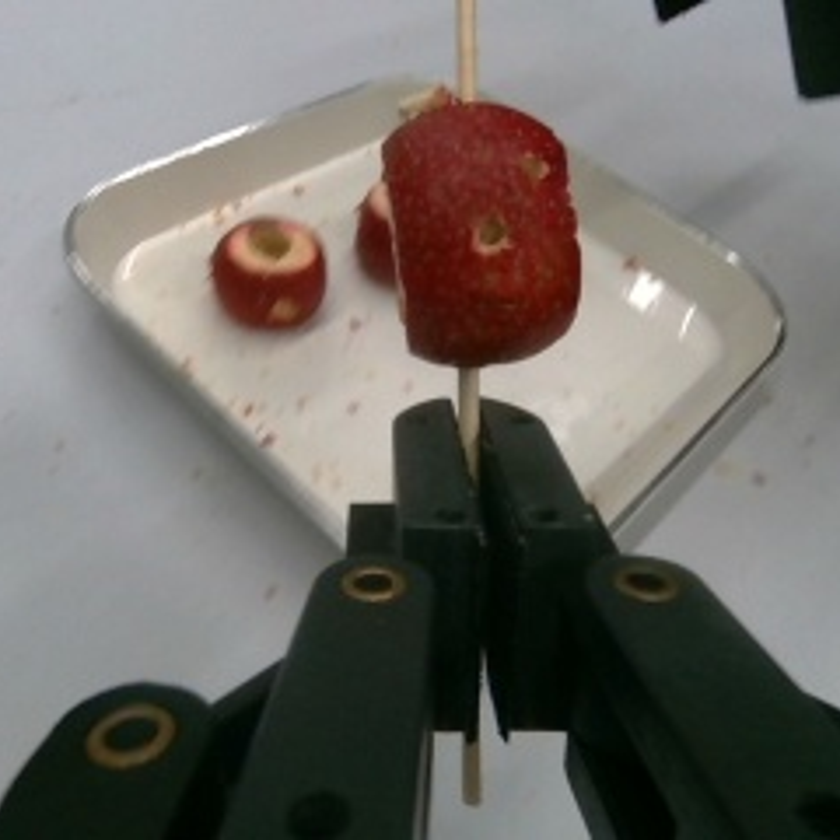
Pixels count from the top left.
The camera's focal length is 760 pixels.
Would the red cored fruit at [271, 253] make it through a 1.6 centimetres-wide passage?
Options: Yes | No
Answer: No
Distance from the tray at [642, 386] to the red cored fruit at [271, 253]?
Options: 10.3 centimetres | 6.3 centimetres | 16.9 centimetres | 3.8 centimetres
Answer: 10.3 centimetres
